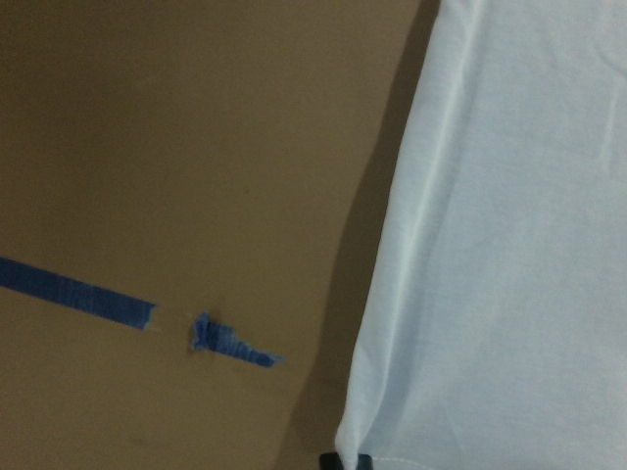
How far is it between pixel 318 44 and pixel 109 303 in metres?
0.117

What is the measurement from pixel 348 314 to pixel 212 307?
0.049 metres

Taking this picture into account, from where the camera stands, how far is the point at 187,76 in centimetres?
15.8

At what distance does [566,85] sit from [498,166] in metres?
0.038

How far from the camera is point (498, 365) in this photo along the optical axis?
0.548 feet

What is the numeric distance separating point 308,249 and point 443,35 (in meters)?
0.089

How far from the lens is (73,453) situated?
0.537 feet

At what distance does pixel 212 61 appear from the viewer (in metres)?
0.158

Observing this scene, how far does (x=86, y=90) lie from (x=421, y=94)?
0.116 metres

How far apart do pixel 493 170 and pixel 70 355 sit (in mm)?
164

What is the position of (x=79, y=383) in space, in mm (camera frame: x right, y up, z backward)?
(-84, -52, -162)

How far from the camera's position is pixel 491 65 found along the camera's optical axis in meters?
0.160

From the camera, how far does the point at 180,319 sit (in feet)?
0.532

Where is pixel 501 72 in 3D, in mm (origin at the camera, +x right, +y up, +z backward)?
(66, 58, -161)

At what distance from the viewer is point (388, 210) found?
0.162 metres

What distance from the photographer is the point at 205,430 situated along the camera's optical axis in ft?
0.540

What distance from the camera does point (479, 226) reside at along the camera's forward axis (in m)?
0.163

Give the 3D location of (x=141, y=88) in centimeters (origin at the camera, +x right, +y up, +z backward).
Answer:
(-6.0, 5.2, -15.7)
